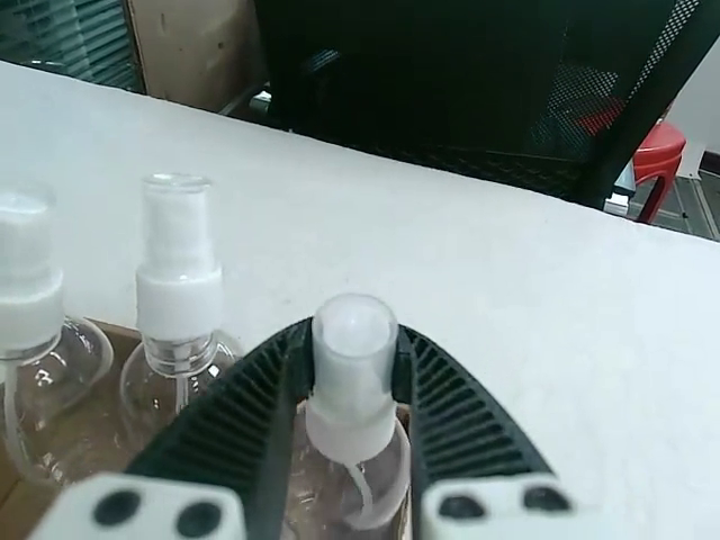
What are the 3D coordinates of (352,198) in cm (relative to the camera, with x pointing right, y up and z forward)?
(-1.4, 5.5, 39.0)

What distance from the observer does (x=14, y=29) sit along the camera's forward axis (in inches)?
32.83

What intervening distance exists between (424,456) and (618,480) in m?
0.20

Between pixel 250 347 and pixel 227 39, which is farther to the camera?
pixel 227 39

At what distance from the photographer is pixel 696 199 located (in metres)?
1.75

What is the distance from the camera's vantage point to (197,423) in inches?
3.80

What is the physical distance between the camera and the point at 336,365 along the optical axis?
125 millimetres

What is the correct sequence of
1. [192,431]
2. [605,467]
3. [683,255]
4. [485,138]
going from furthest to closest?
[485,138]
[683,255]
[605,467]
[192,431]

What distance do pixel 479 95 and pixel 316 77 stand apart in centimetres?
19.3

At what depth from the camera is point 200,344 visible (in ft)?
0.49

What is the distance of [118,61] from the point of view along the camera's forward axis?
100.8 centimetres

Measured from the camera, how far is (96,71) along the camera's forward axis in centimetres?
100.8

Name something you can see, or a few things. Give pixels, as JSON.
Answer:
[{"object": "clear plastic bottle", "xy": [347, 474]}]

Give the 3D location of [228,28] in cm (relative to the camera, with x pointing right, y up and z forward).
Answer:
(-34.2, 58.4, 122.9)

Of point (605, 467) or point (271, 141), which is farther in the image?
point (271, 141)

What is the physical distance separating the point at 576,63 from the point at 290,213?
1.019ft

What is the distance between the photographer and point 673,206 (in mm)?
1702

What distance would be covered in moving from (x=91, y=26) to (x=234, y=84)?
407 mm
